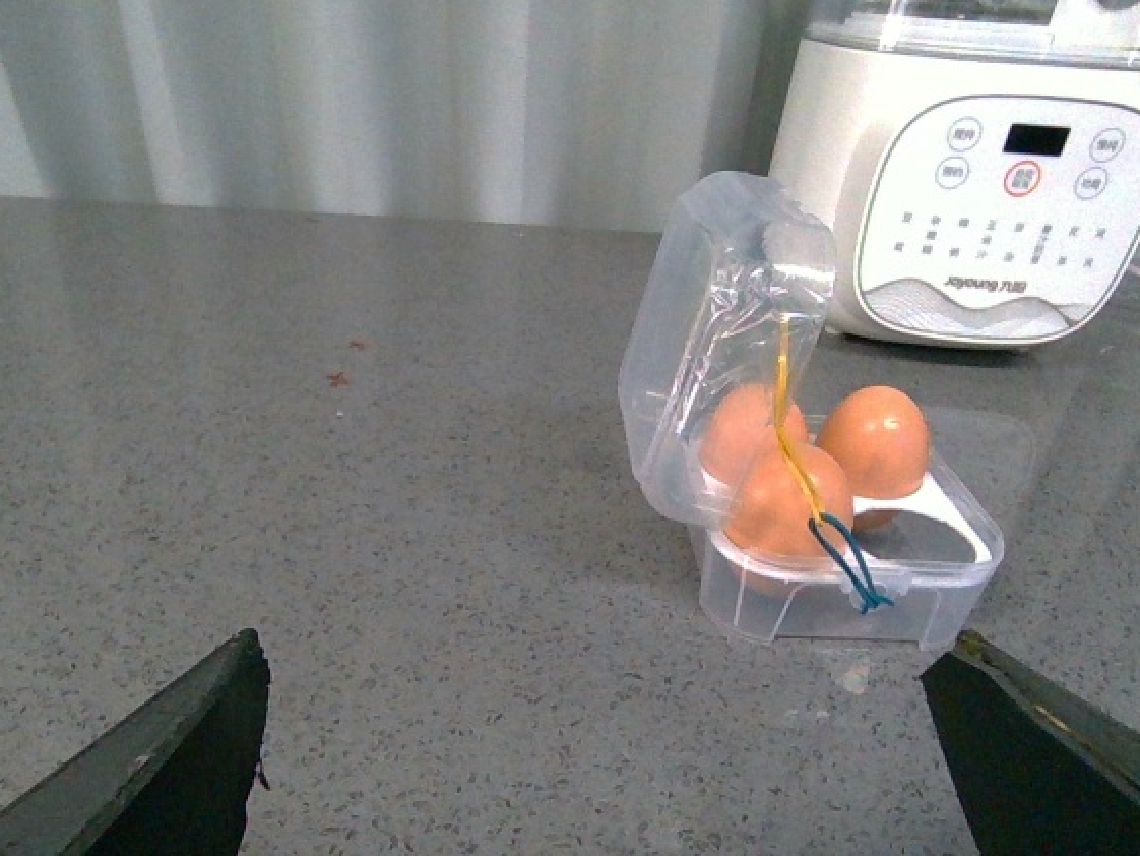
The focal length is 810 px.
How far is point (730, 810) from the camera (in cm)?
21.8
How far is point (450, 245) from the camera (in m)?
0.689
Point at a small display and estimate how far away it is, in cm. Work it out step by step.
Pixel: (1029, 141)
Endpoints: (1007, 137), (1066, 142)
Apparent size = √((1066 − 1007)² + (142 − 137)²) = 59 px
True size ≈ 3.1 cm
Depth = focal length × true size / apparent size = 810 × 3.1 / 59 = 42.6 cm
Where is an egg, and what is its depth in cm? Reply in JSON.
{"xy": [722, 448], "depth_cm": 25.1}
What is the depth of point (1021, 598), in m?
0.305
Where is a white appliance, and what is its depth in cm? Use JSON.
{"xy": [976, 137], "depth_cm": 42.9}
